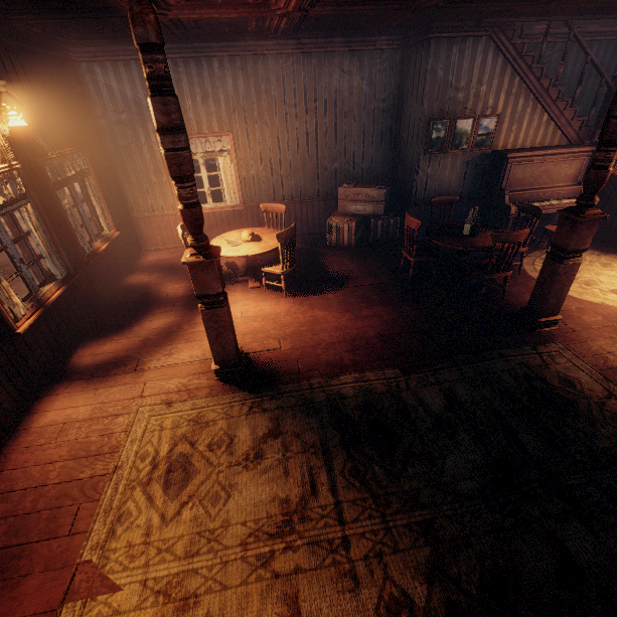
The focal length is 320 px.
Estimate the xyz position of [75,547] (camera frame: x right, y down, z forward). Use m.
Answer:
(-1.89, 1.94, 2.60)

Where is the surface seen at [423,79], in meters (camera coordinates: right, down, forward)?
(2.18, -4.38, 6.18)

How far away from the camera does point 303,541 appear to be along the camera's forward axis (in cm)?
252

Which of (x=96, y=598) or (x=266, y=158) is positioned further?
(x=266, y=158)

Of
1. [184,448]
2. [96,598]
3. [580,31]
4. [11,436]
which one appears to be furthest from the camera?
[580,31]

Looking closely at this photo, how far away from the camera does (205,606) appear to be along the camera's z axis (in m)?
2.22

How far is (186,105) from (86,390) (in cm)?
589

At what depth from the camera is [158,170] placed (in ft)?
23.9

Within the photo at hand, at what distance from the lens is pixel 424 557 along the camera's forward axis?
239cm

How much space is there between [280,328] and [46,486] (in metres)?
3.14

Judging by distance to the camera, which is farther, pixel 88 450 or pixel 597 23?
pixel 597 23

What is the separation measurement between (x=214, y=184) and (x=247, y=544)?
10.3m

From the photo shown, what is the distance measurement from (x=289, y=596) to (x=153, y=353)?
3462 millimetres

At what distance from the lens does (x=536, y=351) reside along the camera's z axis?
4.23 m

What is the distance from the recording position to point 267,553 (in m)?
2.47

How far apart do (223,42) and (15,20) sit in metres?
3.35

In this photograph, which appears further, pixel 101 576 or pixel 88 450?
pixel 88 450

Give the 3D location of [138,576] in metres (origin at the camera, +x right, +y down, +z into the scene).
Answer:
(-1.27, 2.00, 2.39)

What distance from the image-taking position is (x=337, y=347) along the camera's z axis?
454 cm

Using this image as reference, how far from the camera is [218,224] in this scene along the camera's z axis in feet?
26.5

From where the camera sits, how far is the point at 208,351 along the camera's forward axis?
4.58 meters

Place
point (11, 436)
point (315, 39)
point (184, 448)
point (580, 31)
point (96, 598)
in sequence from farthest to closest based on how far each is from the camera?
point (580, 31), point (315, 39), point (11, 436), point (184, 448), point (96, 598)

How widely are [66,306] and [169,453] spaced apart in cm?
310
